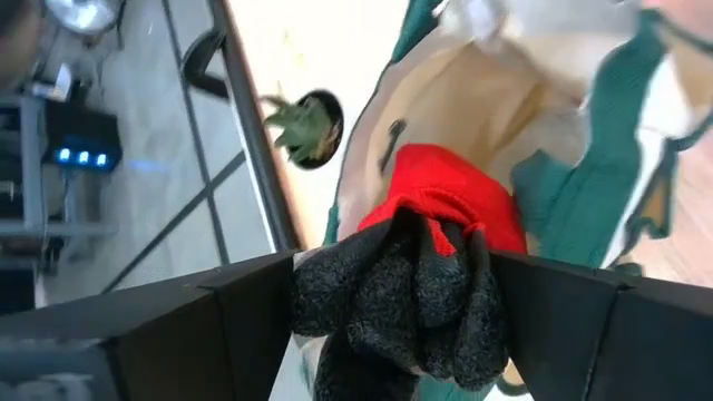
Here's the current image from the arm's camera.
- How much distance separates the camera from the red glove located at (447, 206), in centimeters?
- 11.6 centimeters
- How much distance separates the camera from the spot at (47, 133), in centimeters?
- 267.6 centimeters
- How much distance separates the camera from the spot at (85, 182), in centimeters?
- 326.5 centimeters
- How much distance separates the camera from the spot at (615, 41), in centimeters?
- 11.0 centimeters
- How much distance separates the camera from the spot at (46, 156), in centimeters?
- 271.7 centimeters
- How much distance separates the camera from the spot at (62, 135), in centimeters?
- 274.6 centimeters
